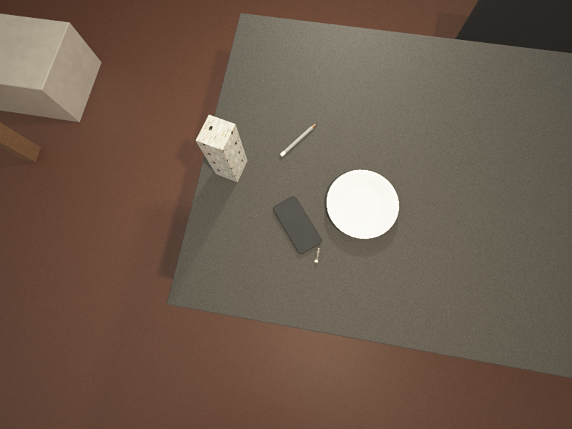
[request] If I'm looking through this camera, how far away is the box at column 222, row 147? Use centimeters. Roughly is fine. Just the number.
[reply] 74
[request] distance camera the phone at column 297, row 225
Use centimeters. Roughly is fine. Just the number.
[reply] 89
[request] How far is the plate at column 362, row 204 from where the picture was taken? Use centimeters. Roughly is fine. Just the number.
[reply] 91
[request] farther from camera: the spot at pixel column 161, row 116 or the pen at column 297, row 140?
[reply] spot at pixel column 161, row 116
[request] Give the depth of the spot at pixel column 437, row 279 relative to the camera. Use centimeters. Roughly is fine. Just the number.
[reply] 86
